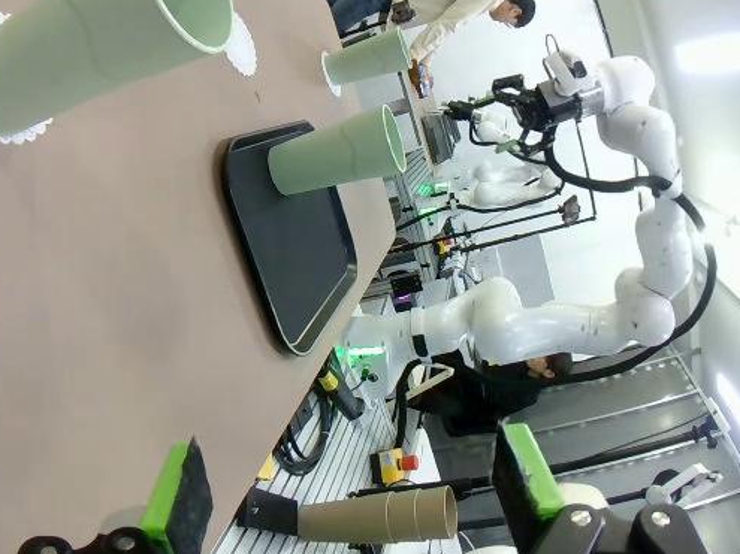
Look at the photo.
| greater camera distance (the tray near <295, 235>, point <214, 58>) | The tray near <295, 235> |
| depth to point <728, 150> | 301.0 centimetres |
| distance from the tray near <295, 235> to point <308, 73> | 35.0 centimetres |
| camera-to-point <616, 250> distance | 375.2 centimetres |
